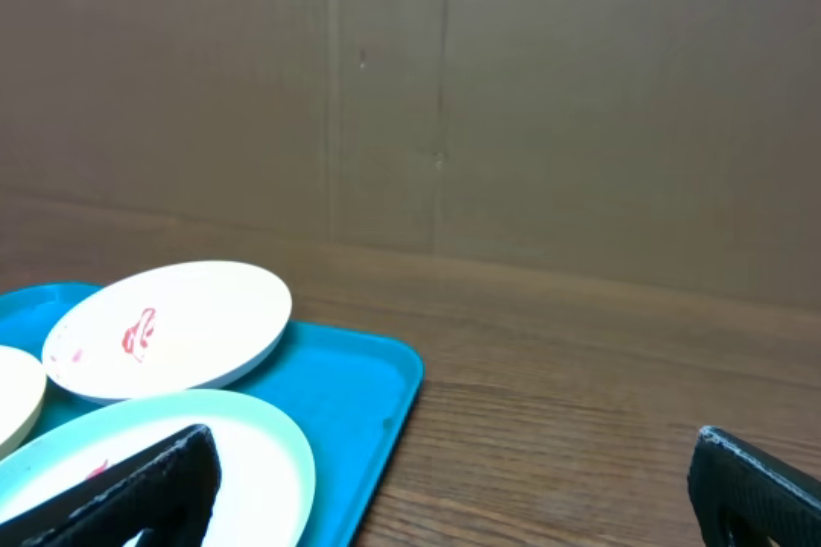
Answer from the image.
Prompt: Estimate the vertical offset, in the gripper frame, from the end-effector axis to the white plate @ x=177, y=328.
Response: Move the gripper 0.155 meters down.

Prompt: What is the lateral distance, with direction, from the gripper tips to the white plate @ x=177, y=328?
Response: Close to 0.245 meters to the left.

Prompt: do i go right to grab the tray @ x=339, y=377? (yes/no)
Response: No

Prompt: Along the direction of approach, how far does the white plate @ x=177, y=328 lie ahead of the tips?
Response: The white plate @ x=177, y=328: 0.301 meters.

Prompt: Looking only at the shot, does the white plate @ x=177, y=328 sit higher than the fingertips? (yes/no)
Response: Yes.

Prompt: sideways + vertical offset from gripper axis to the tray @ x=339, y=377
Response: Move the gripper 0.092 meters to the left and 0.173 meters down.

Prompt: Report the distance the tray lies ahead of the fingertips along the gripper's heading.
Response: Roughly 0.255 meters.

